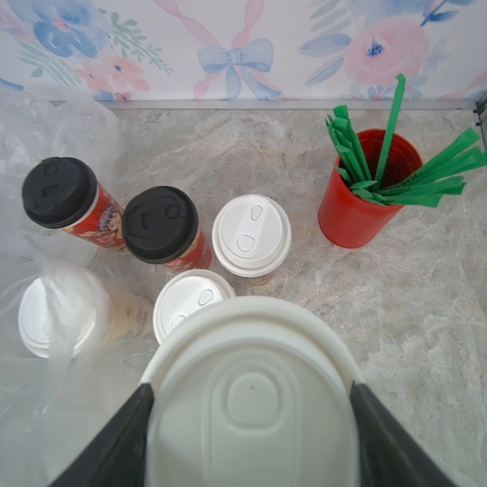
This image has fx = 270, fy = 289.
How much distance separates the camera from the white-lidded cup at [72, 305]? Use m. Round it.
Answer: 0.29m
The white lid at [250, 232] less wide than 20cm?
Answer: yes
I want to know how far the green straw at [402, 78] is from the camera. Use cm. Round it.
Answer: 31cm
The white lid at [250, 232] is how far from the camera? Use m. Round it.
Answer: 0.30m
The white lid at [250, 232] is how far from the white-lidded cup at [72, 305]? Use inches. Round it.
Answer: 8in
